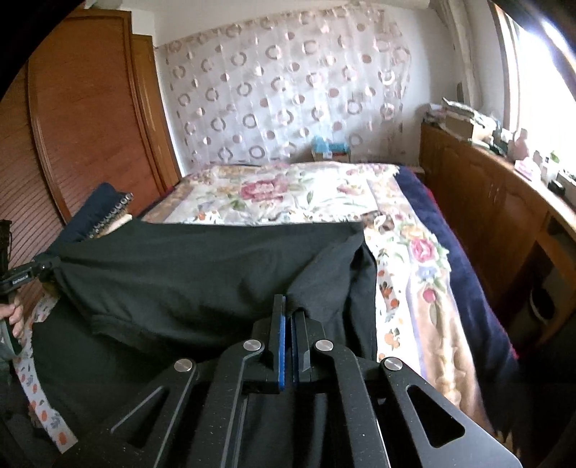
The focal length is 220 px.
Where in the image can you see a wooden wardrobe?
(83,118)

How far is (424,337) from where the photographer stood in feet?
1.271

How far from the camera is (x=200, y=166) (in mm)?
2114

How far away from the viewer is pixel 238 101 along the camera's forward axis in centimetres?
167.6

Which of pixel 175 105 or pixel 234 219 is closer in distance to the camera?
pixel 234 219

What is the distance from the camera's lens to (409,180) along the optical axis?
3.561ft

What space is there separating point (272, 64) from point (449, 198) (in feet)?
5.827

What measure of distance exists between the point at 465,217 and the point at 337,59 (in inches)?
62.00

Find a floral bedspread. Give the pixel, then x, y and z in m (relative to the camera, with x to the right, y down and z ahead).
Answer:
[288, 194], at (0.012, -0.244, 1.039)

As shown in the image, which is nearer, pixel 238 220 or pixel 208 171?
pixel 238 220

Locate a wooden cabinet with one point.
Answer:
(486, 201)

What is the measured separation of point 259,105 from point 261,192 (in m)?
1.163

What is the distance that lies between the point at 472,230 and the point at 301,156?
156.5cm

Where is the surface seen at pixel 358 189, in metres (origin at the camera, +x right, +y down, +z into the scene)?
(0.349, -0.276, 1.037)

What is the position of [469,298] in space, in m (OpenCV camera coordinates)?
(0.488, 0.137, 0.441)

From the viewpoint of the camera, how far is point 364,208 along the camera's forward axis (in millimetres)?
909

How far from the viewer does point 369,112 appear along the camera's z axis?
161.9 centimetres

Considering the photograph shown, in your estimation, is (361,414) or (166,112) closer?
(361,414)

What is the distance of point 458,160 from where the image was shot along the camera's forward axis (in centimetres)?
114.0

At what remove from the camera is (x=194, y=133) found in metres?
1.882
